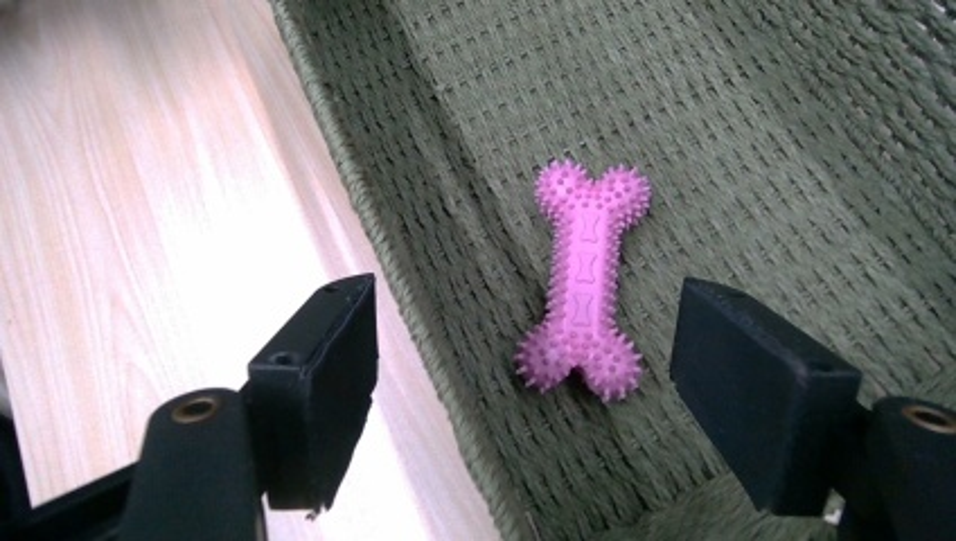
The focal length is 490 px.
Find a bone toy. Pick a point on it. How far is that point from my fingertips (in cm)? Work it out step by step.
Where the fingertips would meet: pixel (515, 298), depth ≈ 11.2 cm
Bone toy: pixel (591, 208), depth ≈ 24.0 cm
Ahead = object depth - fingertip depth = 24.0 - 11.2 = 12.8 cm
Right of the fingertips ≈ 4.7 cm
Down from the fingertips ≈ -3.7 cm
Distance = sqrt(ahead^2 + right^2 + down^2) = sqrt(12.8^2 + 4.7^2 + (-3.7)^2) = 14.1 cm
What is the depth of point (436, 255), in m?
0.271
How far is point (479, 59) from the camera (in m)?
0.306
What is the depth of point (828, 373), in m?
0.066
